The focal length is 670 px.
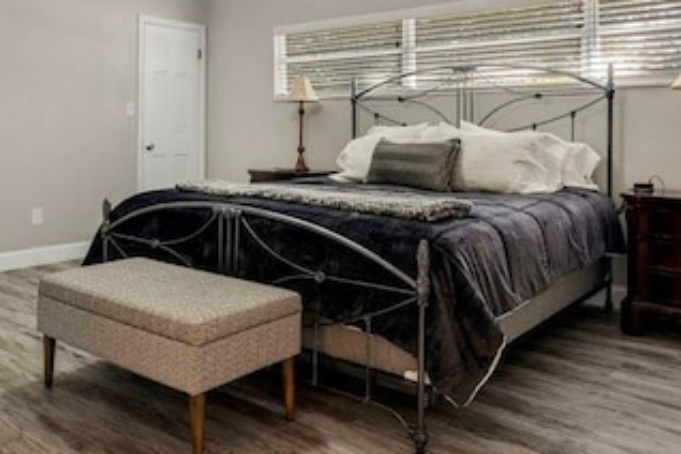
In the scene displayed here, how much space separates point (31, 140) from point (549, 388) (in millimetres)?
4334

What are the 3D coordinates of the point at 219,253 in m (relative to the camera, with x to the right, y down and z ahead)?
(-0.55, 0.11, 3.11)

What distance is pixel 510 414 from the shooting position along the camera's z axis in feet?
9.04

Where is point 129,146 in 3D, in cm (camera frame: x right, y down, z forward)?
(-191, -74, 603)

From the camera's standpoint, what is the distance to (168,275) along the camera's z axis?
2.90 meters

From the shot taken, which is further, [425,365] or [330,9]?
[330,9]

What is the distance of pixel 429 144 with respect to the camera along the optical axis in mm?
3980

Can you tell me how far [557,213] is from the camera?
10.9ft

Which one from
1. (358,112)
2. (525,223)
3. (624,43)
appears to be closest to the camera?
(525,223)

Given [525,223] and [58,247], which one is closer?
[525,223]

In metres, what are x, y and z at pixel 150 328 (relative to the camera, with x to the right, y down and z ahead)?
(-0.67, 0.35, 2.43)

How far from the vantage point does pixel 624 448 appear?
2480mm

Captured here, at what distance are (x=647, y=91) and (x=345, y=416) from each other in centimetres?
268

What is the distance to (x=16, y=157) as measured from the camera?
5.26 metres

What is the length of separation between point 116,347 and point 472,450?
4.41ft

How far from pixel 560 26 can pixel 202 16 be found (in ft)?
12.0

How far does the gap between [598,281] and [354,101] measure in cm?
234

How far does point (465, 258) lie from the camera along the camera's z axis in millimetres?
2491

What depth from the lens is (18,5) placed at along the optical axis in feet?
16.7

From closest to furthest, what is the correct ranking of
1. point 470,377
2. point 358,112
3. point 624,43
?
point 470,377, point 624,43, point 358,112

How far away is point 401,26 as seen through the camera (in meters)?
5.08

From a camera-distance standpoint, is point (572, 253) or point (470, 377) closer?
point (470, 377)

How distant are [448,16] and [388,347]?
9.89ft
